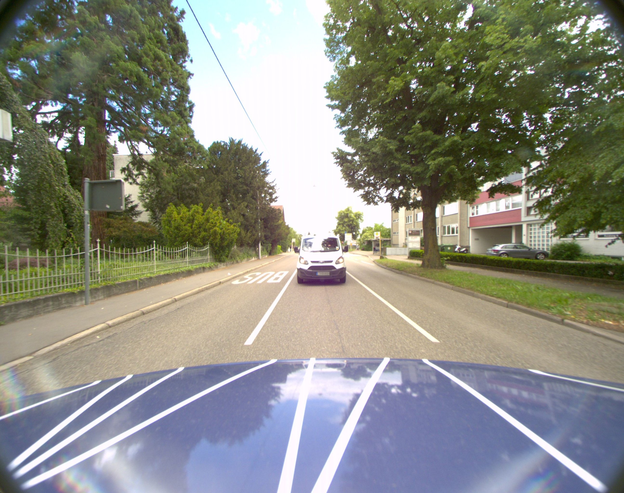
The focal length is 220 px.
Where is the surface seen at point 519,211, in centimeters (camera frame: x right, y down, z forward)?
(2196, -400, 2331)

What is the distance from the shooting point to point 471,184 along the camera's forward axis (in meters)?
10.8

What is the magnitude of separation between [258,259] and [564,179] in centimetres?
2216

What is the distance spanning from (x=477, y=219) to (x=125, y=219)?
3798cm

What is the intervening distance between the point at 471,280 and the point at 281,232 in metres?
25.1

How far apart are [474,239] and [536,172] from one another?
82.8 ft

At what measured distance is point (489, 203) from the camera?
91.3ft

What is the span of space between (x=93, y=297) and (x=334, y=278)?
719cm

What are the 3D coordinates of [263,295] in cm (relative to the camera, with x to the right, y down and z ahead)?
(-174, 163, 772)

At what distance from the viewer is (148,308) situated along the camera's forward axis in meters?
5.94

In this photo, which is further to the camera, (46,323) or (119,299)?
(119,299)

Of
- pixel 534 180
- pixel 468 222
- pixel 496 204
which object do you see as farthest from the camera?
pixel 468 222

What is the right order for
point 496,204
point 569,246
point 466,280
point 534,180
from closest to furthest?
1. point 466,280
2. point 534,180
3. point 569,246
4. point 496,204

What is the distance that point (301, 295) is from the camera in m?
7.39

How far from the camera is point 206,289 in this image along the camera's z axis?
27.6 feet

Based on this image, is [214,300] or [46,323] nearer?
[46,323]

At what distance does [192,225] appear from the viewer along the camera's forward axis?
13.3 m

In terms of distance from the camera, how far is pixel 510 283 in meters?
8.08

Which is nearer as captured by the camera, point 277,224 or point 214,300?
point 214,300

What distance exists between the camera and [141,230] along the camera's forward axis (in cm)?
1558

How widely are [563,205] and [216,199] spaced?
2004 cm

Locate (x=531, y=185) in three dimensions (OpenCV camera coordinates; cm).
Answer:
(913, -266, 916)

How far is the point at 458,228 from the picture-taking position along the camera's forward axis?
32.5 meters
